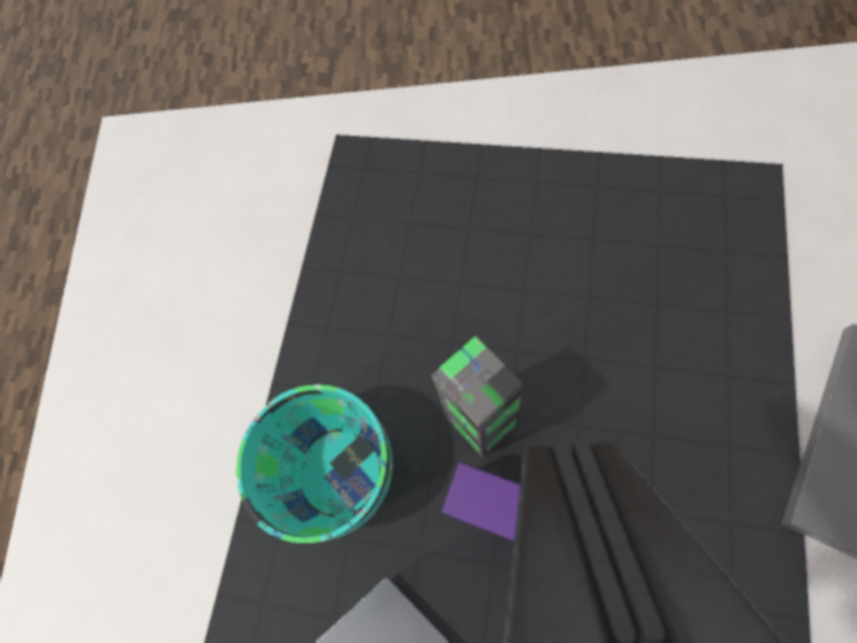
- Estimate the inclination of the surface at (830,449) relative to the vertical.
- 90°
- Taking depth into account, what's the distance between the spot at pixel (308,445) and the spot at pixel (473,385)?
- 0.154 m
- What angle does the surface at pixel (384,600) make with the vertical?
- 26°
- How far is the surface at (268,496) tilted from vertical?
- 9°
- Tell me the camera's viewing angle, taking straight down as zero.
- 21°
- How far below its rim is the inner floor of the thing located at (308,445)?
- 0.062 m
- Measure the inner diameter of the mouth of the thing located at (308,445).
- 0.077 m
